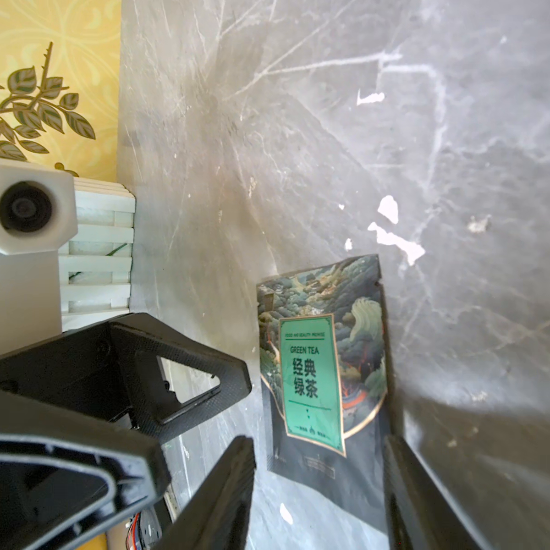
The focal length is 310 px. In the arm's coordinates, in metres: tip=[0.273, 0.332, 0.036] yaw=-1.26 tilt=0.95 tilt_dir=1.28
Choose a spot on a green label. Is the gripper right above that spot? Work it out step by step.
Green label: pixel (310, 375)
Where the gripper would land: (376, 424)
Offset right in the picture ≈ -0.036 m
Offset up in the picture ≈ 0.009 m
Picture right, in the arm's axes = (cos(yaw), sin(yaw)) = (cos(-1.26), sin(-1.26)) = (0.306, -0.952)
Picture up, in the arm's axes = (-sin(yaw), cos(yaw)) = (0.952, 0.306)
Move = offset right * picture right + offset up * picture up = -0.036 * (0.306, -0.952) + 0.009 * (0.952, 0.306) = (-0.002, 0.037) m
Target = tip + move = (0.273, 0.332) + (-0.002, 0.037) = (0.271, 0.369) m
Length of the move = sqrt((-0.002)^2 + 0.037^2) = 0.037 m
Lined up (within 0.02 m)? 0.037 >= 0.02, so no
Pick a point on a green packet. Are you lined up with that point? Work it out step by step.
Green packet: pixel (319, 308)
Where the gripper would land: (376, 424)
Offset right in the picture ≈ -0.031 m
Offset up in the picture ≈ 0.038 m
Picture right, in the arm's axes = (cos(yaw), sin(yaw)) = (cos(-1.26), sin(-1.26)) = (0.306, -0.952)
Picture up, in the arm's axes = (-sin(yaw), cos(yaw)) = (0.952, 0.306)
Move = offset right * picture right + offset up * picture up = -0.031 * (0.306, -0.952) + 0.038 * (0.952, 0.306) = (0.027, 0.041) m
Target = tip + move = (0.273, 0.332) + (0.027, 0.041) = (0.300, 0.373) m
Length of the move = sqrt(0.027^2 + 0.041^2) = 0.049 m
Lined up (within 0.02 m)? 0.049 >= 0.02, so no
